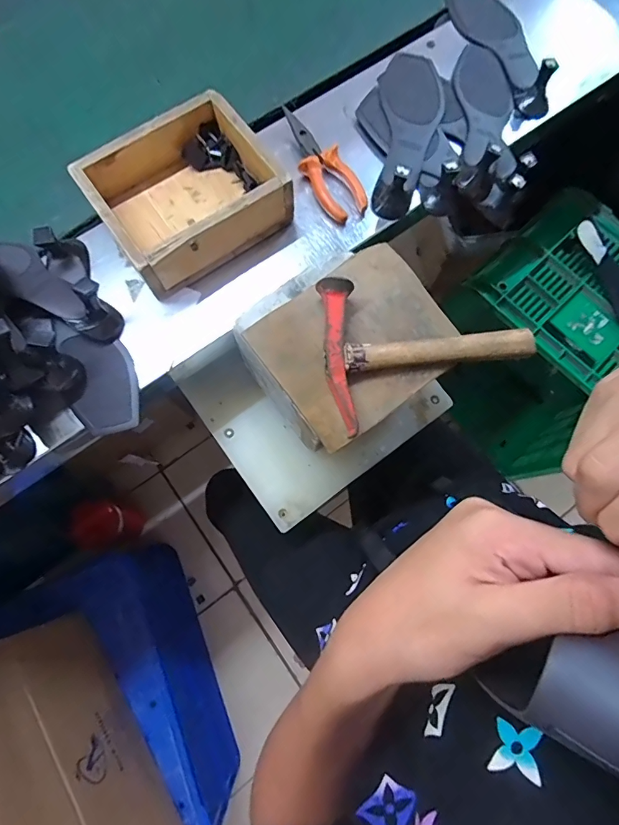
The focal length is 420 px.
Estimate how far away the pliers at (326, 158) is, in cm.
49.0
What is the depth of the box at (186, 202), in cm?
45.4
